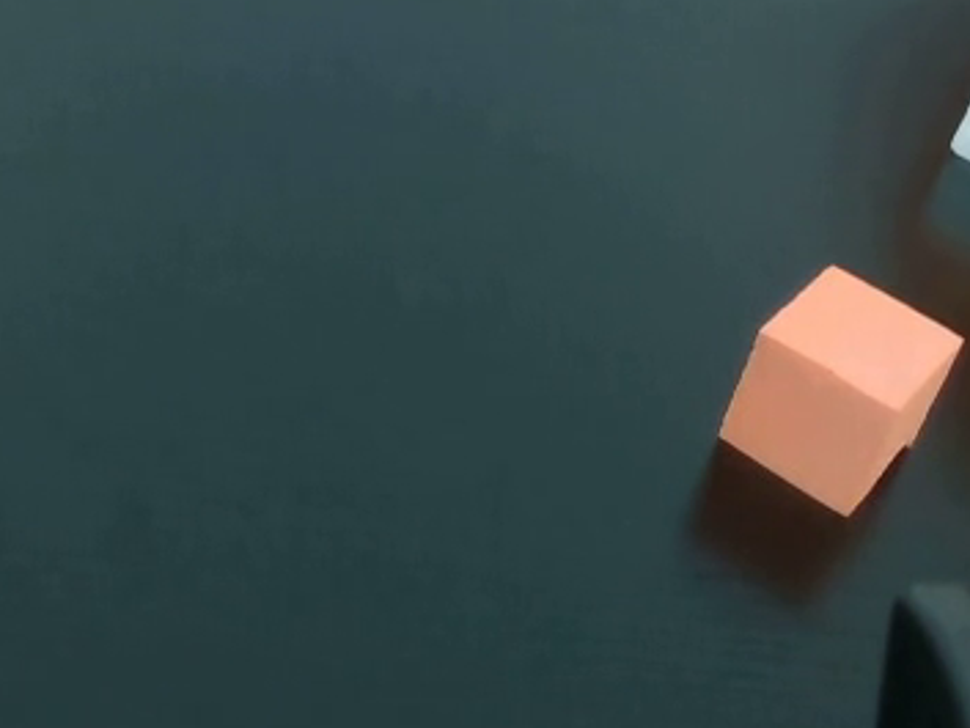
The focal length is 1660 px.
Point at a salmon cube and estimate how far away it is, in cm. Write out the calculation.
Position in the image: (842, 388)
Edges: (782, 479), (888, 296)
Size in pixels = sqrt((888 - 782)^2 + (479 - 296)^2) = 211 px
Physical size: about 5.2 cm
Depth = focal length * physical size / size in pixels = 1660 * 5.2 / 211 = 40.9 cm
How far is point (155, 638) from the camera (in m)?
0.34
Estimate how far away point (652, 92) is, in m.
0.55
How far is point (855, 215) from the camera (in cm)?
51.1
